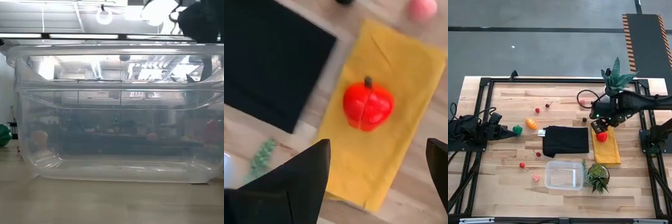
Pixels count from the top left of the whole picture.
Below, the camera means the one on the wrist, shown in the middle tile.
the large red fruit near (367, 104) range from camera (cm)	22
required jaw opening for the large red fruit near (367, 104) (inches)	2
